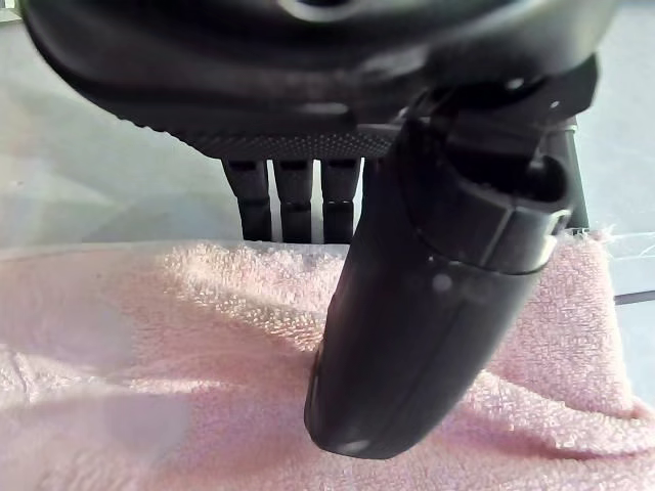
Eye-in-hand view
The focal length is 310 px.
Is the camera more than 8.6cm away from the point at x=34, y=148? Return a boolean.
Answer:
True
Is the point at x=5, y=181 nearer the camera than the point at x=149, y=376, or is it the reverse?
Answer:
point at x=149, y=376
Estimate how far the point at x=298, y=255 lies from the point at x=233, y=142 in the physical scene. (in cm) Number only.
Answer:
5.8
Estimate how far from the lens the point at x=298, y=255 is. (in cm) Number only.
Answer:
12.0
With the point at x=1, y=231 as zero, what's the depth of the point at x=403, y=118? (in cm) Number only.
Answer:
-11.3
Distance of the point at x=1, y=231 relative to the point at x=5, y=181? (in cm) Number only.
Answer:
3.0
